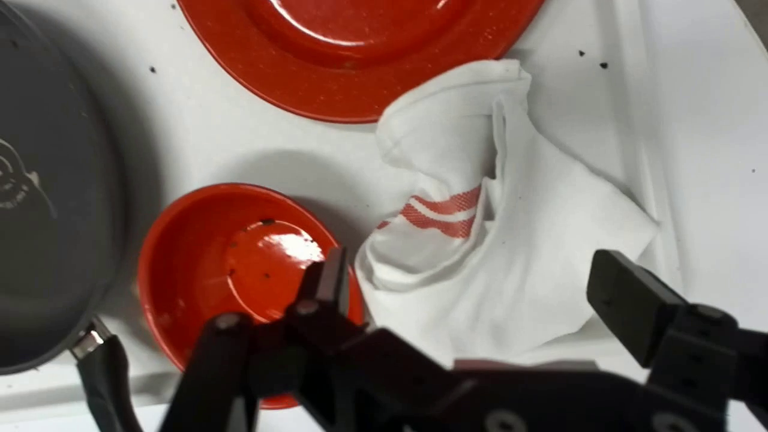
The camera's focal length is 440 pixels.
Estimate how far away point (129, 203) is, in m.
0.363
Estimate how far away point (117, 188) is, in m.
0.332
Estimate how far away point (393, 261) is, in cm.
29.9
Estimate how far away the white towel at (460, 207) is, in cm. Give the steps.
True size ≈ 19.1 cm
Endpoints: (382, 115), (566, 333)
Size in pixels = √((566 - 382)² + (333 - 115)²) = 285 px
Depth = focal length · true size / size in pixels = 440 · 19.1 / 285 = 29.5 cm
